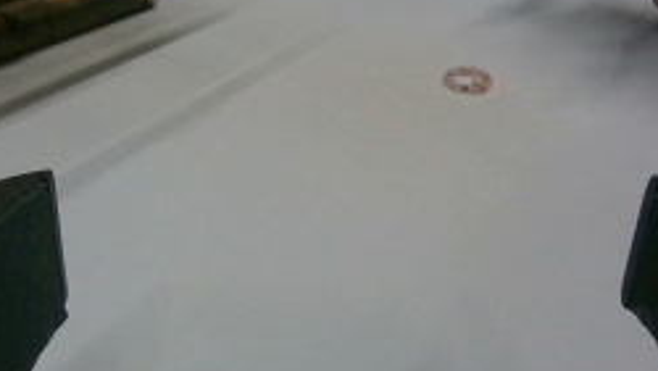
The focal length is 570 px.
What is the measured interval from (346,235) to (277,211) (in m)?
0.029

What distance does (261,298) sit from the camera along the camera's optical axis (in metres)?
0.190

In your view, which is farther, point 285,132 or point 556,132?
point 556,132

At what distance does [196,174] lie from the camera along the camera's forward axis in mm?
237

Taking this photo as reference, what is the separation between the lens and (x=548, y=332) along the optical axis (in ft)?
0.637

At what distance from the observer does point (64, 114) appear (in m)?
0.261

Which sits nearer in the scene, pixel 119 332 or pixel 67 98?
pixel 119 332

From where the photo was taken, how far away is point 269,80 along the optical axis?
0.308m

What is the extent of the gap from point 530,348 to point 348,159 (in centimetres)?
11.0

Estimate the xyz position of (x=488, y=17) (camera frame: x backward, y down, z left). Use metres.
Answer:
(-0.413, -0.120, -0.113)

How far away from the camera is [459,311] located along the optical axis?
0.196 metres

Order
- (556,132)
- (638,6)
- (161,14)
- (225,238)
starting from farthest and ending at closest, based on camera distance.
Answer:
1. (638,6)
2. (161,14)
3. (556,132)
4. (225,238)

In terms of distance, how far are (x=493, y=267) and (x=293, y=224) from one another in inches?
2.97

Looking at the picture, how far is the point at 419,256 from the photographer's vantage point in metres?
0.214

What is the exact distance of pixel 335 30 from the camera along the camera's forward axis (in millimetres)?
370

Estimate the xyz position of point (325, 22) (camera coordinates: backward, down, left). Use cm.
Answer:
(-37.9, -10.9, 0.3)

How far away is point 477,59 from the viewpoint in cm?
35.6

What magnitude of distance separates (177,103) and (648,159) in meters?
0.231

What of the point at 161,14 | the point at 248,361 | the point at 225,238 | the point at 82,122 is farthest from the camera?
the point at 161,14

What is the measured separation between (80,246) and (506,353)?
0.485 feet

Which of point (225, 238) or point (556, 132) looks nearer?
point (225, 238)

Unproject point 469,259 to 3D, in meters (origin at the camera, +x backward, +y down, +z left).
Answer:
(-0.217, 0.027, -0.052)

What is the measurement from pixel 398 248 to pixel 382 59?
0.161 metres
